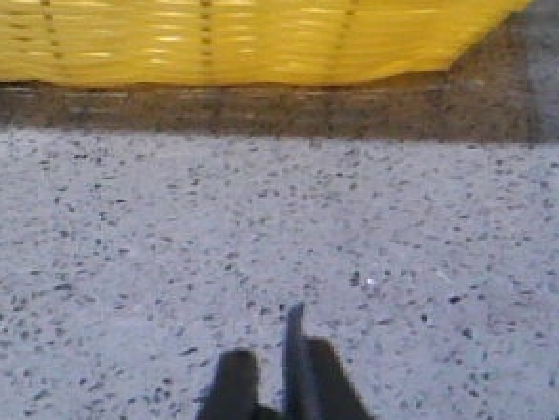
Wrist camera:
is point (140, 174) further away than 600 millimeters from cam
no
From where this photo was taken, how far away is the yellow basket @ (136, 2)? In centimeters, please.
approximately 26.1 centimeters
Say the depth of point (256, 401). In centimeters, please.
approximately 9.8 centimeters
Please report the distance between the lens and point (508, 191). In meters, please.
approximately 0.262 meters
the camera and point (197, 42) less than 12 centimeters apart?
no
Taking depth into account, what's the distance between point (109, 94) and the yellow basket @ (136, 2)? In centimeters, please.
approximately 5.5 centimeters
